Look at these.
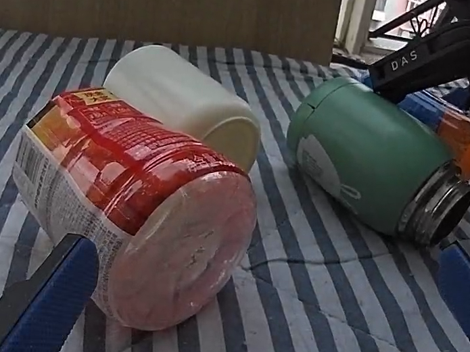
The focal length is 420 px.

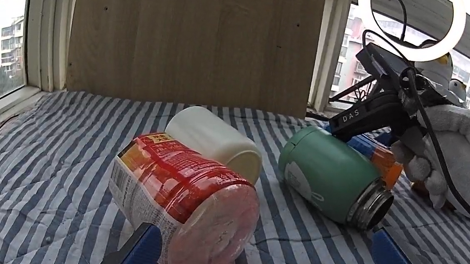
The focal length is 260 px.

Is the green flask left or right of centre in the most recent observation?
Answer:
right
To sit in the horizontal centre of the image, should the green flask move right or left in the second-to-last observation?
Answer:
left
